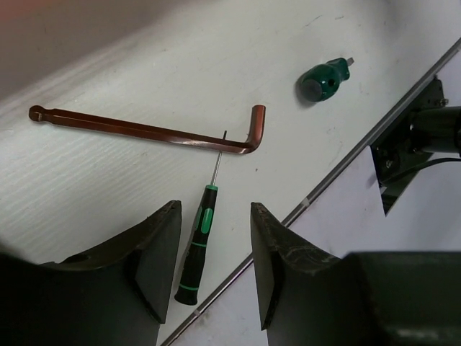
Input: Looking at the image, does the black-green screwdriver at (196, 241) sit to the right of the end effector?
(A) No
(B) Yes
Output: (A)
Input: how far is the stubby green screwdriver at (325, 78) away from the gripper tips
(A) 935 millimeters
(B) 187 millimeters
(C) 320 millimeters
(D) 546 millimeters
Output: (B)
Input: How much does the wrist need to advance for the fingertips to be even with the metal strip?
(A) 136 millimeters
(B) 499 millimeters
(C) 261 millimeters
(D) 954 millimeters
Output: (A)
Input: Relative to where the hand is now, is the brown L-shaped hex key left or right?
(A) left
(B) right
Output: (A)
Input: What is the projected distance from the fingertips to the black-green screwdriver at (196, 241) along the approach direction?
(A) 23 millimeters
(B) 11 millimeters
Output: (A)
